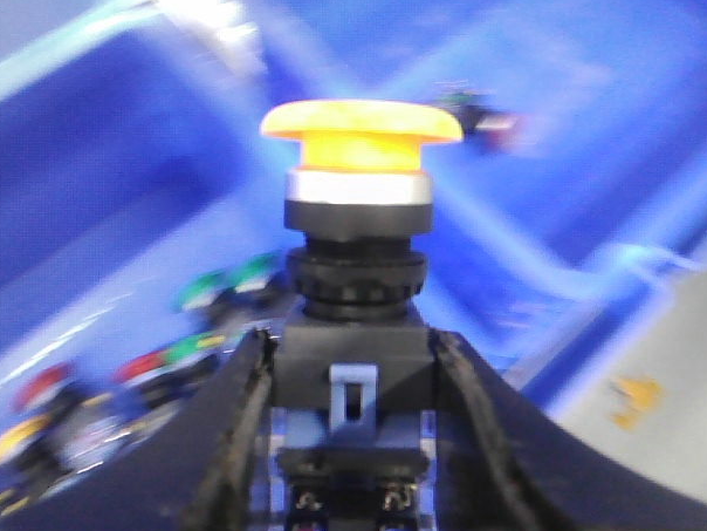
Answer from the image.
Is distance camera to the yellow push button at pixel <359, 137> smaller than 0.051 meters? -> Nope
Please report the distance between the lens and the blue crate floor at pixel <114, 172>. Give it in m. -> 0.435 meters
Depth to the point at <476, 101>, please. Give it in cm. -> 52.6 centimeters
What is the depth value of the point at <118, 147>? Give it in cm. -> 41.8 centimeters
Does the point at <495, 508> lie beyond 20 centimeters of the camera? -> Nope
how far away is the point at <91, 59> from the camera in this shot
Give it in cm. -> 34.8 centimeters
